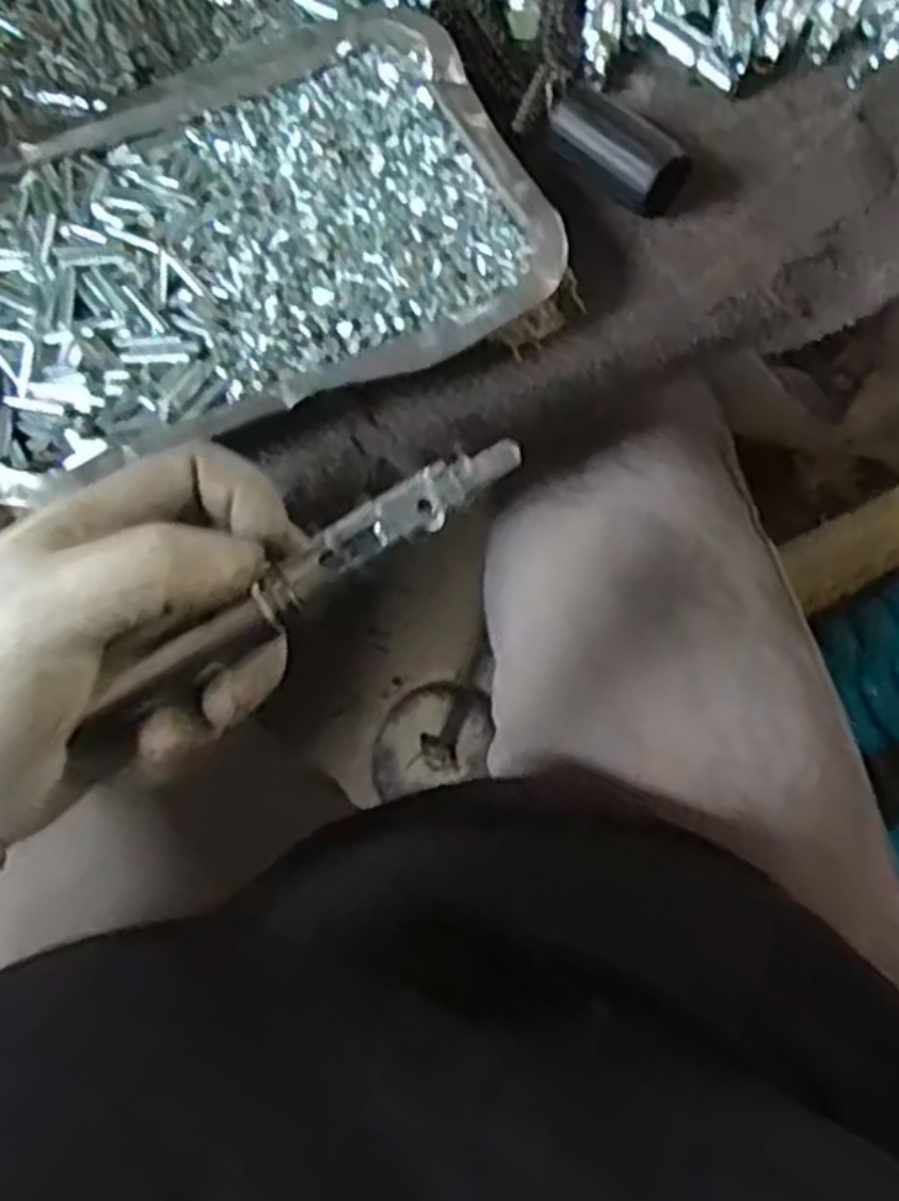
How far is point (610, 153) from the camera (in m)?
0.434
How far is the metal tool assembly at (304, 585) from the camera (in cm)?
29.9
